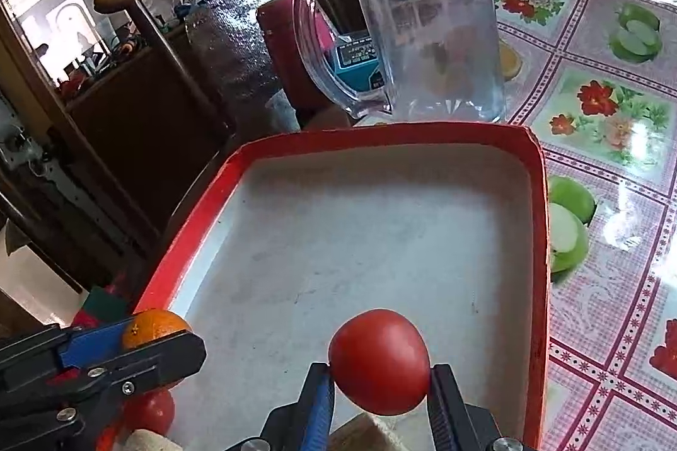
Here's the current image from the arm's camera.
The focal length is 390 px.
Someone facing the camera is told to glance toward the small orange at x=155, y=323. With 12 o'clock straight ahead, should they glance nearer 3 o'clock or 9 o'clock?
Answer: 3 o'clock
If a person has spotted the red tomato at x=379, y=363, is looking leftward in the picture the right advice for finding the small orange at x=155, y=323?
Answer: yes
